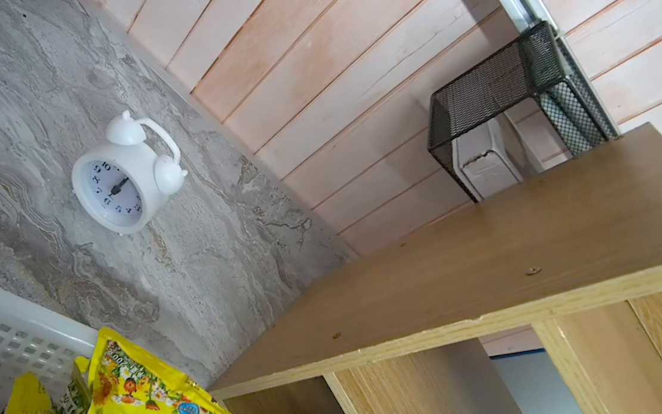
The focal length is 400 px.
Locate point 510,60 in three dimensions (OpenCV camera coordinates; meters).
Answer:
(0.179, -0.141, 0.461)

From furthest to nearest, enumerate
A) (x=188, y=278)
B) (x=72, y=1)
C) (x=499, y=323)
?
(x=72, y=1), (x=188, y=278), (x=499, y=323)

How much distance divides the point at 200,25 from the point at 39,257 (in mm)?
352

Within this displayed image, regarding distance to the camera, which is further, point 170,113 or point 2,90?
point 170,113

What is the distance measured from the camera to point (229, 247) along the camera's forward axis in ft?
1.64

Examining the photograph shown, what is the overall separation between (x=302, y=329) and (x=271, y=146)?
317 mm

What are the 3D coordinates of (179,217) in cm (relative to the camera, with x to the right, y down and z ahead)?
(-18.4, 1.2, 45.8)

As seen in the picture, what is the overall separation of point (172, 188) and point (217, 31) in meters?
0.27

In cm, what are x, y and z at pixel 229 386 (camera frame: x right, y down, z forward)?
(-9.6, 15.8, 36.0)

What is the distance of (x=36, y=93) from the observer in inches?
15.05

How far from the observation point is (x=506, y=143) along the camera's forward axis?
0.49 metres

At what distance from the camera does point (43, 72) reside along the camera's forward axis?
39.8cm

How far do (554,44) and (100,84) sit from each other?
19.14 inches

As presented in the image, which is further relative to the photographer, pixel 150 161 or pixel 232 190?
pixel 232 190

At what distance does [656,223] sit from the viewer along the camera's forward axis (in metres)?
0.24

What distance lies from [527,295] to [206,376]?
313 mm

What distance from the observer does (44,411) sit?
0.686 ft

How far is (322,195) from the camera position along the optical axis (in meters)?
0.68

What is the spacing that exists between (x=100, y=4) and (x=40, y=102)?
0.20m

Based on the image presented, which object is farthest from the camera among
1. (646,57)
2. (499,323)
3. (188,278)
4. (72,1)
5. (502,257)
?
(646,57)

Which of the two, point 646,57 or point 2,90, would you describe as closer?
point 2,90

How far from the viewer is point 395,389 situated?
1.128 feet

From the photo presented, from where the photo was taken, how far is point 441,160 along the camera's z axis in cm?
45.4
